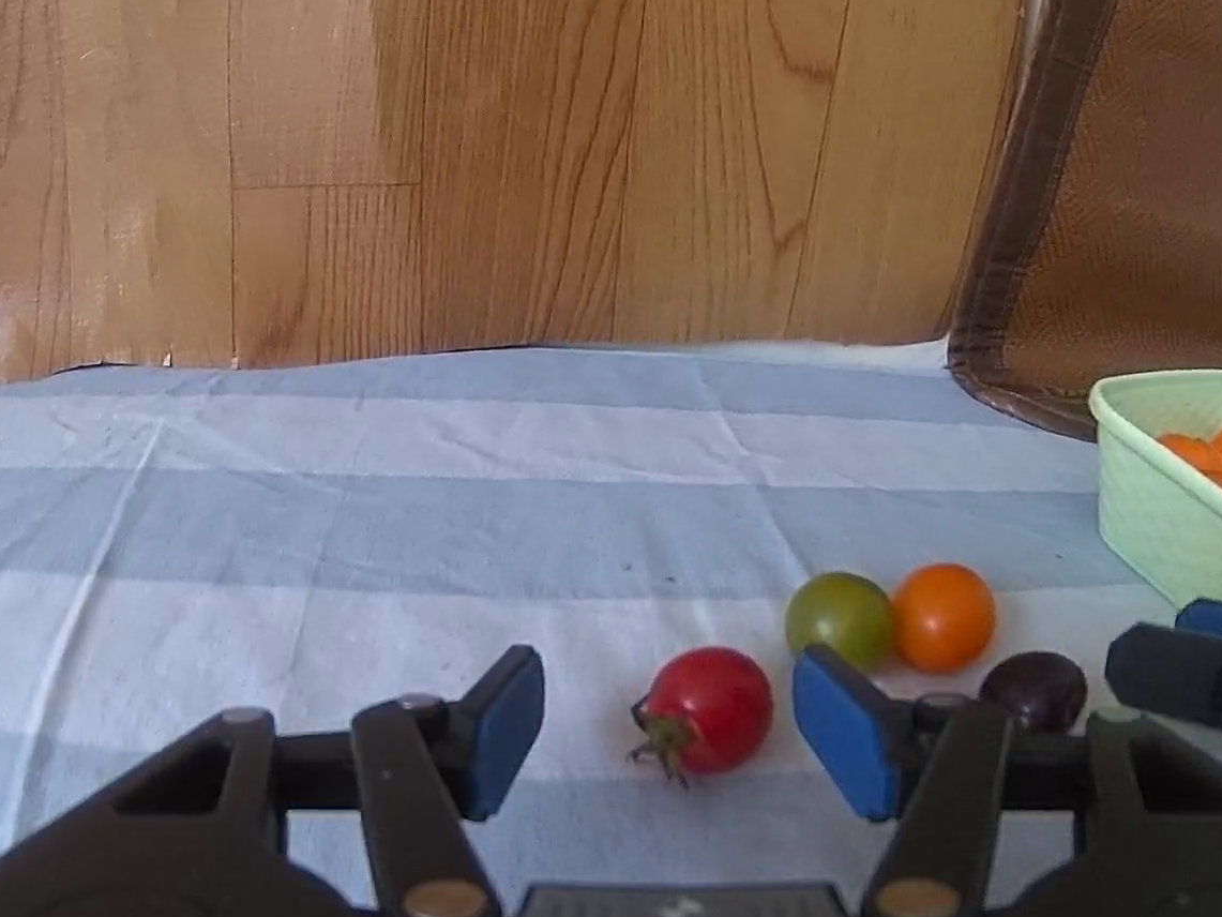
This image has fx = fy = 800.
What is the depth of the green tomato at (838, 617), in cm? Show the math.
Actual size ≈ 2.8 cm
Opposite edges: (788, 606), (894, 630)
Apparent size = √((894 − 788)² + (630 − 606)²) = 109 px
Distance = focal length × actual size / apparent size = 800 × 2.8 / 109 = 20.6 cm
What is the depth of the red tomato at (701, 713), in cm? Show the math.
Actual size ≈ 3.1 cm
Opposite edges: (633, 713), (772, 713)
Apparent size = 772 − 633 = 139 px
Distance = focal length × actual size / apparent size = 800 × 3.1 / 139 = 17.8 cm
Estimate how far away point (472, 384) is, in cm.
32.8
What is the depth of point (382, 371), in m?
0.330
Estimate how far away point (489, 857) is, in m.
0.147
